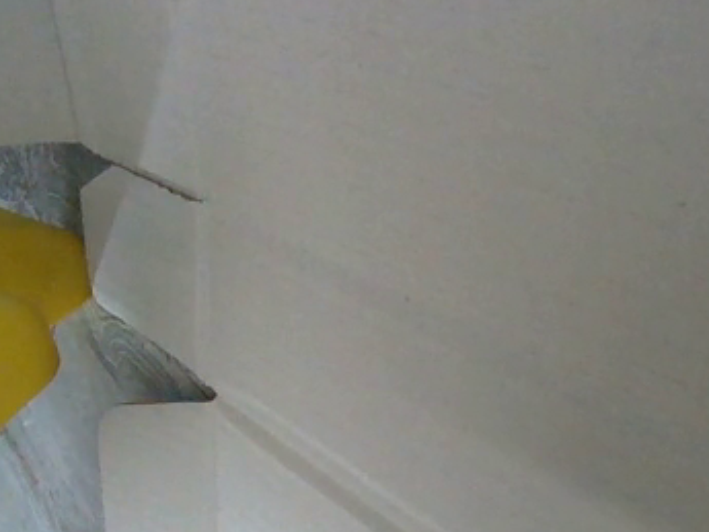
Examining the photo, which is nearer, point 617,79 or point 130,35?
point 617,79

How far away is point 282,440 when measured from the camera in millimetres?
152

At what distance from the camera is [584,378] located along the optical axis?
3.76 inches

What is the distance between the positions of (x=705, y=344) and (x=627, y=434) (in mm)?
16

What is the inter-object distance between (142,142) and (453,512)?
0.101 m

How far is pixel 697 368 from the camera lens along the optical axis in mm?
83

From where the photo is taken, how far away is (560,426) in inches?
3.92

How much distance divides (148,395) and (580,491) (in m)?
0.122

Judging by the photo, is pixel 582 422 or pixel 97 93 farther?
pixel 97 93

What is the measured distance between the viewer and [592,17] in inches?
3.45

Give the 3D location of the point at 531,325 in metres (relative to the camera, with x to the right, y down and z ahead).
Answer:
(0.023, 0.008, 0.101)

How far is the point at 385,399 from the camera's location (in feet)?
0.414

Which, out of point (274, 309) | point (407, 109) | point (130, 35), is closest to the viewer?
point (407, 109)

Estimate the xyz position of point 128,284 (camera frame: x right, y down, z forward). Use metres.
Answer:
(-0.051, 0.005, 0.191)

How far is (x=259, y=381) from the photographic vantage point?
15.4 centimetres

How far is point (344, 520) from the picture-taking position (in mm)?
141

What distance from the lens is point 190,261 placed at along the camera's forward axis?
0.546 ft

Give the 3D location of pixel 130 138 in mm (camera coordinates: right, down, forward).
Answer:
(-46, -26, 177)

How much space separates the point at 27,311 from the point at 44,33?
77 millimetres

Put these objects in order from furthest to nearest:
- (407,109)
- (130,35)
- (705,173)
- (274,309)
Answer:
(130,35) → (274,309) → (407,109) → (705,173)

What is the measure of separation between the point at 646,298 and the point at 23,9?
161 mm

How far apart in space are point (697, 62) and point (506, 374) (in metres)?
0.046

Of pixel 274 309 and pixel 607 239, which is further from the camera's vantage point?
pixel 274 309
